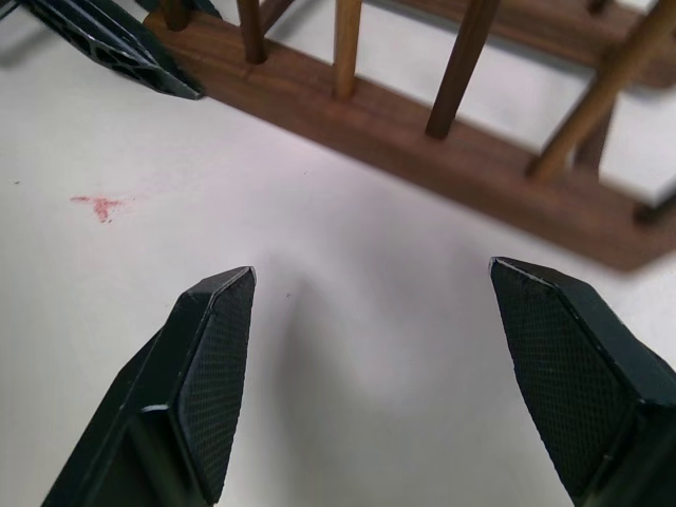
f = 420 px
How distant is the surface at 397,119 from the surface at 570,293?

Around 3.6 in.

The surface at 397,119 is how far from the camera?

Its depth is about 5.7 in.

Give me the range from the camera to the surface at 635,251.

Depth: 5.1 in.

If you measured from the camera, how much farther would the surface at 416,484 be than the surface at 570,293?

by 1.5 in

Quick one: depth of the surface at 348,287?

Somewhere near 5.5 in.

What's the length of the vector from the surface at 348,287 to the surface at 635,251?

It's about 3.6 in.

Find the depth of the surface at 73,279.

About 5.3 in.

